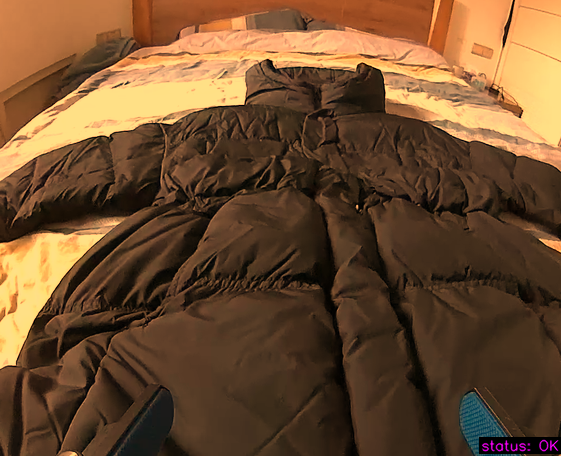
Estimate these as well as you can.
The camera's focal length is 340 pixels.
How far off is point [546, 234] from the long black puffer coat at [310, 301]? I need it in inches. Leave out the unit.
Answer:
17.9
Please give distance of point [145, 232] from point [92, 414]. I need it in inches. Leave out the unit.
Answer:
7.6
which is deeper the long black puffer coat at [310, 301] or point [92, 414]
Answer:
long black puffer coat at [310, 301]
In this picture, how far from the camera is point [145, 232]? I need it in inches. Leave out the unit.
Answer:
11.9
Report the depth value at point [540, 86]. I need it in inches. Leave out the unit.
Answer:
58.0
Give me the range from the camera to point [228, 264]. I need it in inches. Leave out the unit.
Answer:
10.0
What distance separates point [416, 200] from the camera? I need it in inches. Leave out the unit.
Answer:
14.2
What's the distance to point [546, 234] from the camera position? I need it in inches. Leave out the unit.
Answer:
16.4
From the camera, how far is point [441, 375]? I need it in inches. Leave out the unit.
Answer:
6.4
